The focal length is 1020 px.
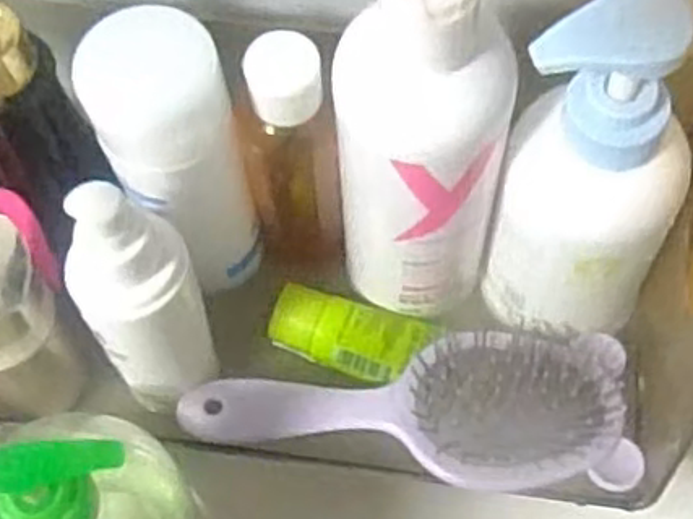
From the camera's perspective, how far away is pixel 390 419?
413 mm

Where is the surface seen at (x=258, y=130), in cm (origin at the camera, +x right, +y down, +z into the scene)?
(-3.3, -4.8, 38.3)

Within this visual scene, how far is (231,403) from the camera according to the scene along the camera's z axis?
42.2 cm

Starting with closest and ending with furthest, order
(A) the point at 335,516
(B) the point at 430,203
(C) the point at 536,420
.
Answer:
(B) the point at 430,203, (C) the point at 536,420, (A) the point at 335,516

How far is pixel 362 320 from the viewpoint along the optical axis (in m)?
0.44

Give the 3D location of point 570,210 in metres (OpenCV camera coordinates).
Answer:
(0.080, -0.018, 0.365)

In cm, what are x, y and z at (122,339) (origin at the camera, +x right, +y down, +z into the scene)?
(-8.3, 3.0, 37.7)

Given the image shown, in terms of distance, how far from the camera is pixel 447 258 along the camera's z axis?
0.42 meters

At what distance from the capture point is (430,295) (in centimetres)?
44.1

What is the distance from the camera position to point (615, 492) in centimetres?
40.5

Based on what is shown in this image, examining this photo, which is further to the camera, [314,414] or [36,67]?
[314,414]

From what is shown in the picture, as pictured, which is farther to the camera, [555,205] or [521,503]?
[521,503]

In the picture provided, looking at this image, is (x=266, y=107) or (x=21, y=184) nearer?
(x=266, y=107)

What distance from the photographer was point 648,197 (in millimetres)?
360

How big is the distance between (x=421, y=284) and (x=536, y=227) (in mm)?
68

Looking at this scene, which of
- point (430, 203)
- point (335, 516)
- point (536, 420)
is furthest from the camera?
point (335, 516)

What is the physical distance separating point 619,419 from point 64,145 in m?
0.25

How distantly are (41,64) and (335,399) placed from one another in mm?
175

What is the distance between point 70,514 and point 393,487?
0.23 m

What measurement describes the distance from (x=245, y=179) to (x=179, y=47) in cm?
7.5

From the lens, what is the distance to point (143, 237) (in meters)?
0.34

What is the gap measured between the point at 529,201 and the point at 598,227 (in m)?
0.03

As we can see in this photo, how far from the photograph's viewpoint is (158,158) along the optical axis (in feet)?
1.18
